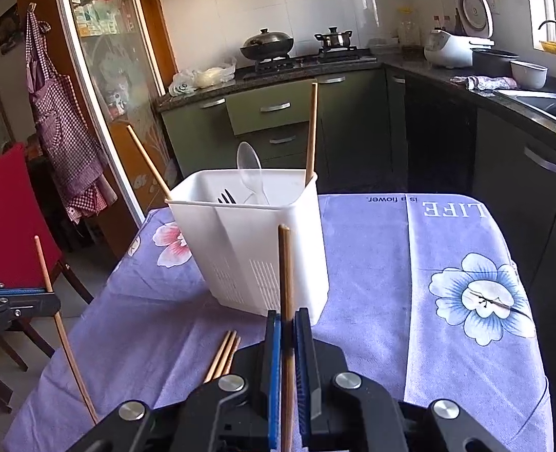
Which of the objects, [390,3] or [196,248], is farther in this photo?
[390,3]

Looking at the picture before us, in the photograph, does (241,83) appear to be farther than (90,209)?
Yes

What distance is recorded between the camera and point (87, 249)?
208.0 centimetres

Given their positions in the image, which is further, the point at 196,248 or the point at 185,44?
the point at 185,44

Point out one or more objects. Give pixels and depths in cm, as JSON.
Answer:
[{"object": "white slotted utensil holder", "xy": [254, 246], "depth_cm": 27.6}]

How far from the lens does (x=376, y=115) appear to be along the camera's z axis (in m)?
1.64

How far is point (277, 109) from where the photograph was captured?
1525mm

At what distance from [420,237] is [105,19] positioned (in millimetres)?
1618

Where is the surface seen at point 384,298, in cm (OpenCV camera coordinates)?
(12.0, 8.1, 33.7)

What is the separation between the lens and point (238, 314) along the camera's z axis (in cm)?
36.3

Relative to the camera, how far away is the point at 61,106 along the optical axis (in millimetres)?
1002

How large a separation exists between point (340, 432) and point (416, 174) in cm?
157.1

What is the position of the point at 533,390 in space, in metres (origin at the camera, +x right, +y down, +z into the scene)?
(0.241, 0.150, 0.193)

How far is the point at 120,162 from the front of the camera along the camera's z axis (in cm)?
124.3

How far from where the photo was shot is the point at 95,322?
0.40m

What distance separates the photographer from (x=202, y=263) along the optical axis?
0.33 metres

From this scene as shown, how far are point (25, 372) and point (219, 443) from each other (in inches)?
75.33

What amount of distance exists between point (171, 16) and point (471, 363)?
2386mm
